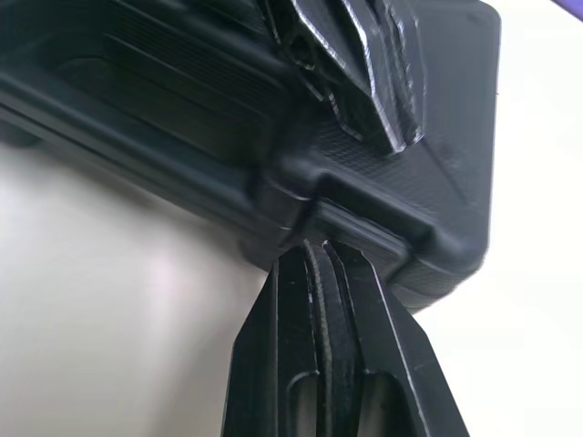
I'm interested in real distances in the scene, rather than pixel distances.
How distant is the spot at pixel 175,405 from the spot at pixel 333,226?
7.0cm.
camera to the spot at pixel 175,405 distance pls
10.4cm.
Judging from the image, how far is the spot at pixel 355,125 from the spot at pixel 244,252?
5.8cm.
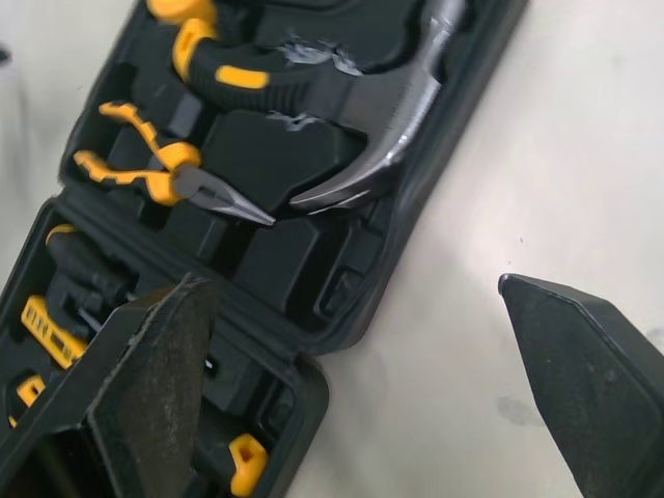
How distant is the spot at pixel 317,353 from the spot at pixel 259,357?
2.9cm.
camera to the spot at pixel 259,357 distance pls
18.1cm.
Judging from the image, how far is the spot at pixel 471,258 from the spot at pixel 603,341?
10.8cm.
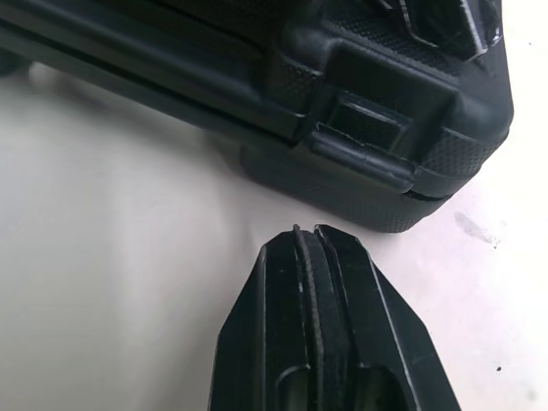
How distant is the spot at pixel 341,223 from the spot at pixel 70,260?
8.0cm.
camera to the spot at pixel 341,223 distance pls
12.7cm.
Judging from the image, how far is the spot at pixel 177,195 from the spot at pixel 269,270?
5.6cm.
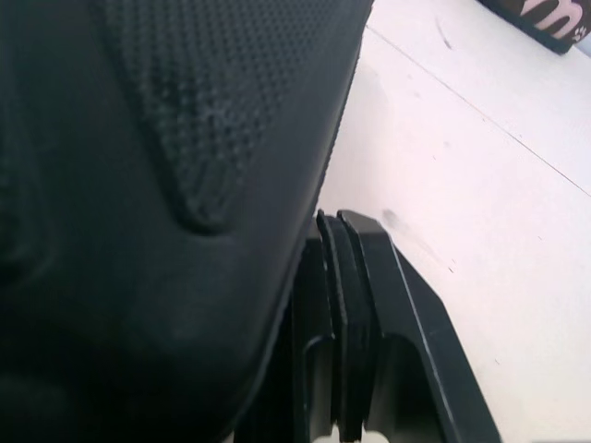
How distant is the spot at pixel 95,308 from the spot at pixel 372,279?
4.2cm.
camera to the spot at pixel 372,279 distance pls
6.3cm.
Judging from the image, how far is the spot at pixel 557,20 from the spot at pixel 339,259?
51.8cm.
